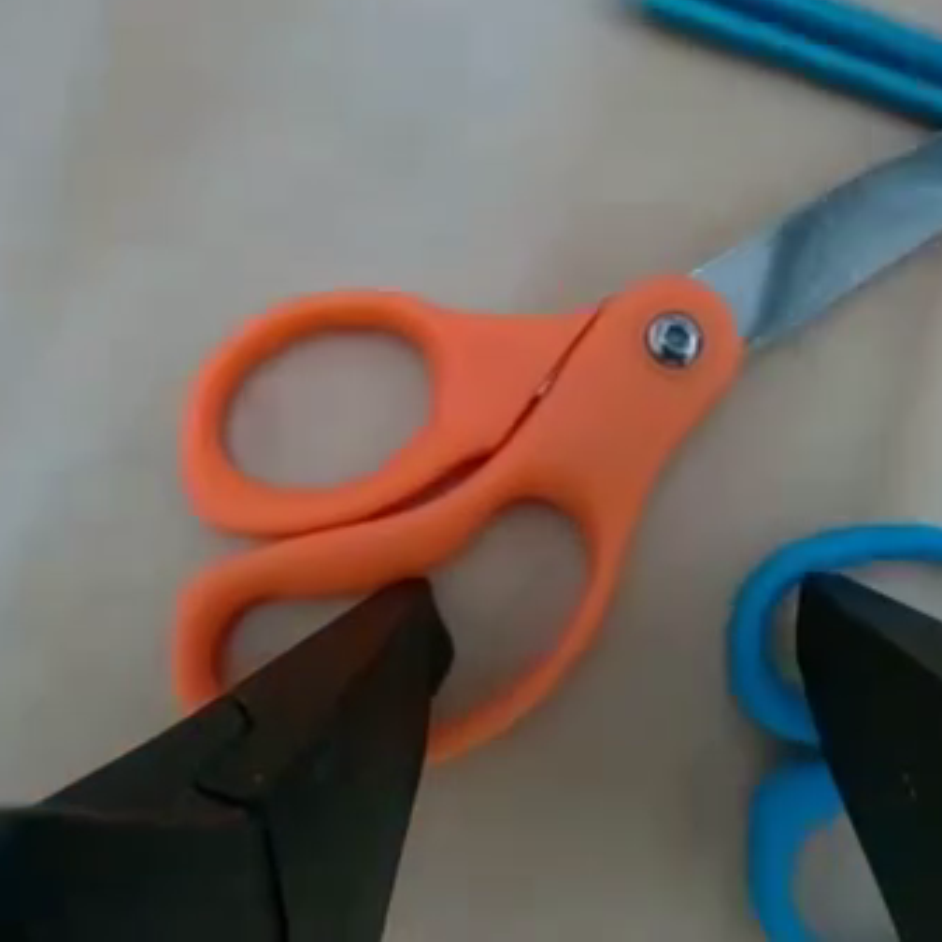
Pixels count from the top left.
Prompt: Length of the handle at (492, 354) (longest side) (centimeters)?
Response: That's around 3.8 cm.

Prompt: How wide does the hand have to open to take the handle at (492, 354) (centimeters)?
Response: Around 2.4 cm across.

Prompt: What's the distance to the blue scissors at (797, 806) from the camera position (centimeters)?
Response: 10.0 cm.

